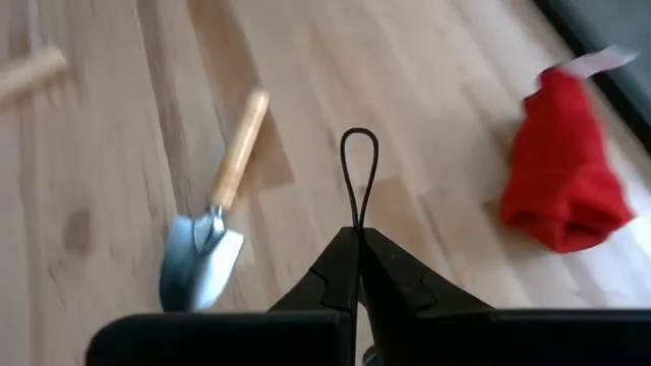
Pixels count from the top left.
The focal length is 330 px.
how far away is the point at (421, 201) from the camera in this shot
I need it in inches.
10.3 in.
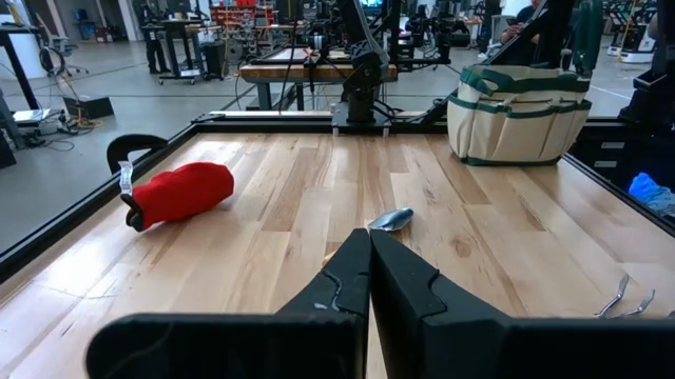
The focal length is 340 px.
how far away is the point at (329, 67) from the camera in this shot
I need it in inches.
55.9 in.
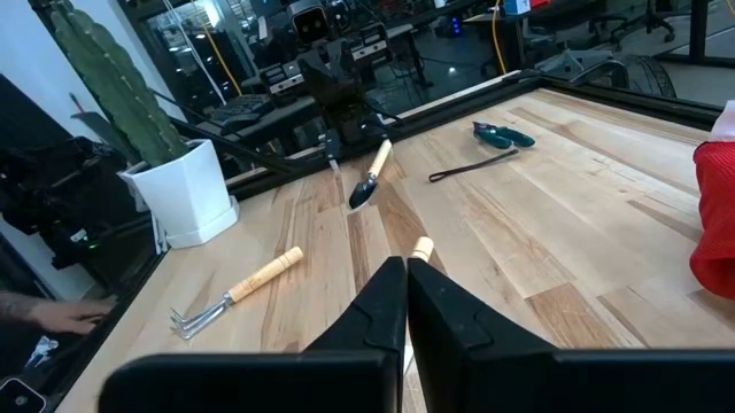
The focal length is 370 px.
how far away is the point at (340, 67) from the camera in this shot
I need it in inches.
18.8 in.
